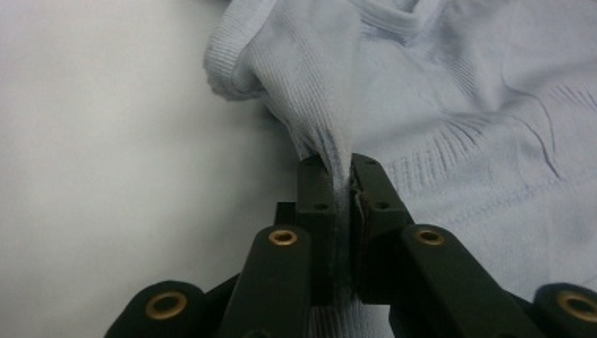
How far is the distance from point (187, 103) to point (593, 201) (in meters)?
0.23

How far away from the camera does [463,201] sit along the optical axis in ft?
0.57

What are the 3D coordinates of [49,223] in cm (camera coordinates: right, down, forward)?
(-10.1, 2.2, 13.8)

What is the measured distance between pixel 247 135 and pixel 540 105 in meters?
0.19

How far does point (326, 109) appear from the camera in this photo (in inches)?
4.14

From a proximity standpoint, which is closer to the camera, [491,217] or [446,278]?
[446,278]

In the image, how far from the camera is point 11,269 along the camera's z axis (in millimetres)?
127

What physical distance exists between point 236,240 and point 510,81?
0.21m

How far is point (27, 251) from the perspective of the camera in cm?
13.1

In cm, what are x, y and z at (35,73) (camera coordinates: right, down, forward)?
(-13.5, -4.9, 17.6)

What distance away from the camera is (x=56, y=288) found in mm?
126

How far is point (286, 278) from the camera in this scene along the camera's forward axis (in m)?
0.06

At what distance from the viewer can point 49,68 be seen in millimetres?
180

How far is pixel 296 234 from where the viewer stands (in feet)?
0.24

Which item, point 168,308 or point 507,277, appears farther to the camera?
point 507,277

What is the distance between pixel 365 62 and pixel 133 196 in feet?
0.50

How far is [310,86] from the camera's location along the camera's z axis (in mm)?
111

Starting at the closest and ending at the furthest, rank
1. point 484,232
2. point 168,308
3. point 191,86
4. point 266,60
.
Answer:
point 168,308
point 266,60
point 484,232
point 191,86

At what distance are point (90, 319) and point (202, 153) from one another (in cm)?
8.2

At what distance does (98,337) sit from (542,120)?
0.26 m

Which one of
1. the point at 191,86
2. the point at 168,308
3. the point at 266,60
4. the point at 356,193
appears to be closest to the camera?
the point at 168,308

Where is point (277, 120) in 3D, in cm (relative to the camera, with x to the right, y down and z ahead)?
(-1.2, -2.6, 18.9)
